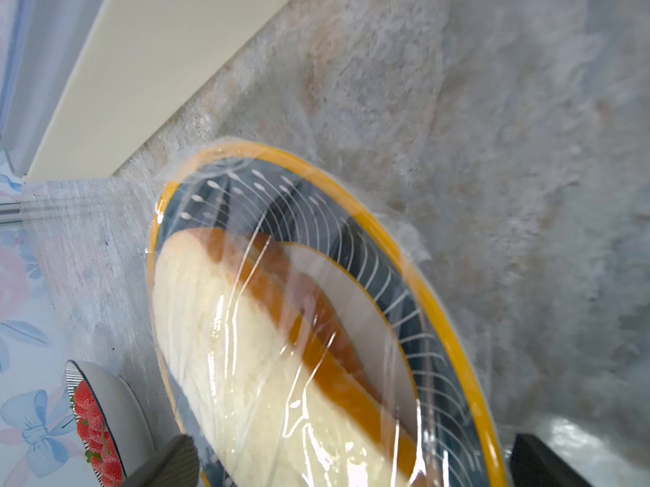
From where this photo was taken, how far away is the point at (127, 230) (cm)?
About 32.0 cm

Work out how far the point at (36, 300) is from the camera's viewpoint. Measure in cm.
About 70.9 cm

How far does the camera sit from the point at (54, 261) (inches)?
About 22.3 in

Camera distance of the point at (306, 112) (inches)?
About 5.8 in

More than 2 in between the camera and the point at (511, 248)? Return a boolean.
True

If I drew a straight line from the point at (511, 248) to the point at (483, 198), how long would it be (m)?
About 0.017 m

